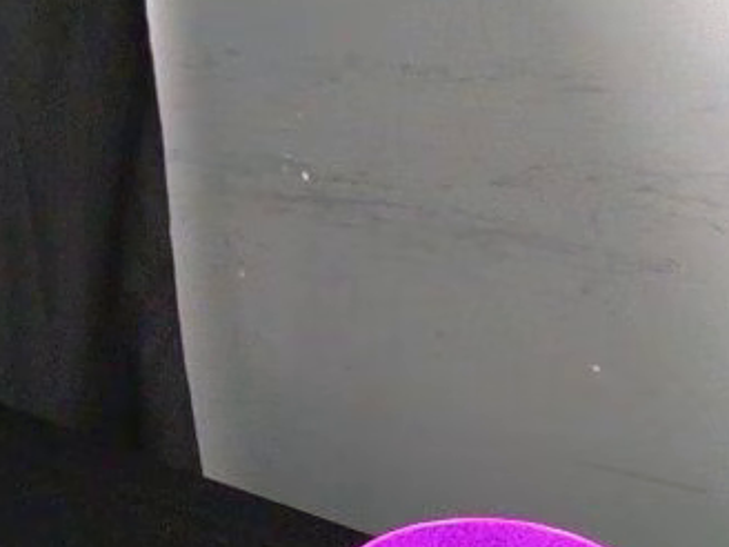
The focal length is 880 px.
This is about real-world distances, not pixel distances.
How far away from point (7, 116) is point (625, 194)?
0.59m

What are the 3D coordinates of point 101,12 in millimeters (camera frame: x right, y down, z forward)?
(-251, -250, 872)

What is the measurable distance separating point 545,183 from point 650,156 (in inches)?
3.66

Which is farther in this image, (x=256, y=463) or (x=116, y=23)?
(x=256, y=463)

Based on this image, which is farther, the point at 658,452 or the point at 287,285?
the point at 287,285

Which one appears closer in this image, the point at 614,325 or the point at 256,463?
the point at 614,325

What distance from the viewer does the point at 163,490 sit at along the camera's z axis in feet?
1.96

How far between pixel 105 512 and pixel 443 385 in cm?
36.9

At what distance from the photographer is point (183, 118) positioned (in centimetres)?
98.1

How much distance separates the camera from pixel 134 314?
2.976ft

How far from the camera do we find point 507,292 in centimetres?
78.8

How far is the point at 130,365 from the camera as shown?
0.92 m

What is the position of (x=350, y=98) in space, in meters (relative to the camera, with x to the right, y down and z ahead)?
(-0.012, -0.166, 0.853)

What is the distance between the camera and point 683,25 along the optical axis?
669 millimetres

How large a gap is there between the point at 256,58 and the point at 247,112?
5.5 centimetres

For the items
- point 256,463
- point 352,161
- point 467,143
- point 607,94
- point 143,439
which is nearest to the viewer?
point 607,94

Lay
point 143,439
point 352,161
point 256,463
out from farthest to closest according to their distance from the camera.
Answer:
1. point 256,463
2. point 143,439
3. point 352,161

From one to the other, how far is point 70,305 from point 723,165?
651 mm

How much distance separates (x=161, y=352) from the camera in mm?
905

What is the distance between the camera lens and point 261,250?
0.95m

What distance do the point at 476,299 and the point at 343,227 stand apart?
16.0 cm

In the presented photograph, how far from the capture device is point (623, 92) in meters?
0.70

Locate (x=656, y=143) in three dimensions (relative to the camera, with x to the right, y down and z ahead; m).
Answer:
(0.234, -0.104, 0.693)
